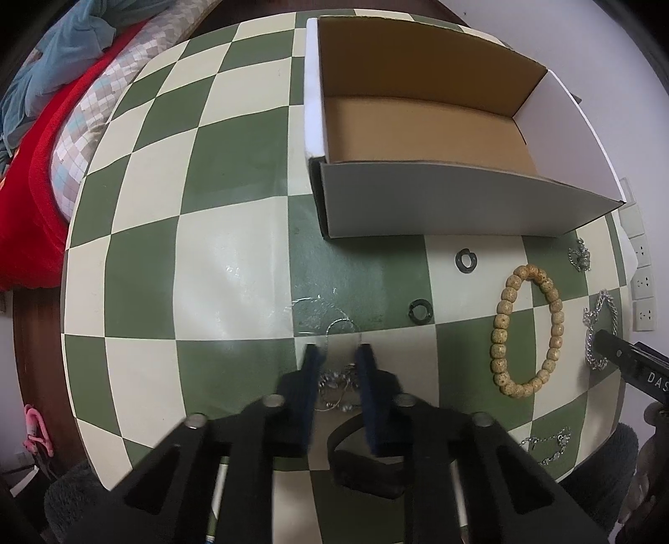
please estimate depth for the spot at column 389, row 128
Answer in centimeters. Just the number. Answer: 14.8
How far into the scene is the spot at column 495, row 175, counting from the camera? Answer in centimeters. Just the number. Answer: 7.2
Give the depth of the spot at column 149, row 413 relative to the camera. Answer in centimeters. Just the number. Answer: 12.2
